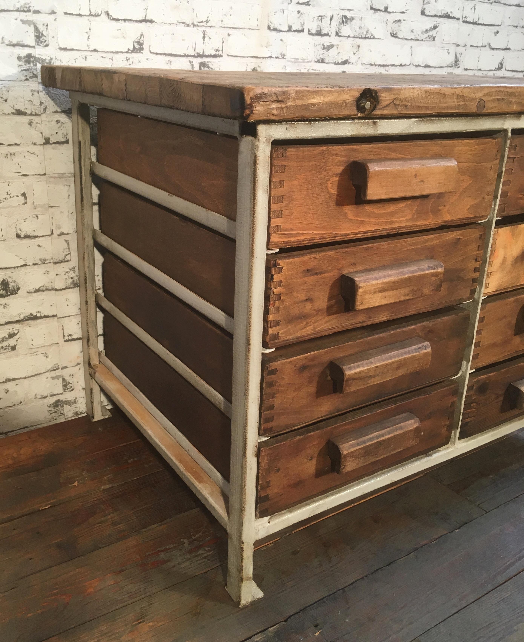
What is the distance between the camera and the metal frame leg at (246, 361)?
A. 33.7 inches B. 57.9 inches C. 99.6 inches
B
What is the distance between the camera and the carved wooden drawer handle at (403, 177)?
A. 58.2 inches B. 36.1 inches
A
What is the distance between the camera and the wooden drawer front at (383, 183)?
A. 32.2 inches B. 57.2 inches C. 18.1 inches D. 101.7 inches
B
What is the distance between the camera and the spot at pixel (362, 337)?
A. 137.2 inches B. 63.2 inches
B
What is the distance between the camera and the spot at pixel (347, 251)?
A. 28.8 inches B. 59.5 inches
B
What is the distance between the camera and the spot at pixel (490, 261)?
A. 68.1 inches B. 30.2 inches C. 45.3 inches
A
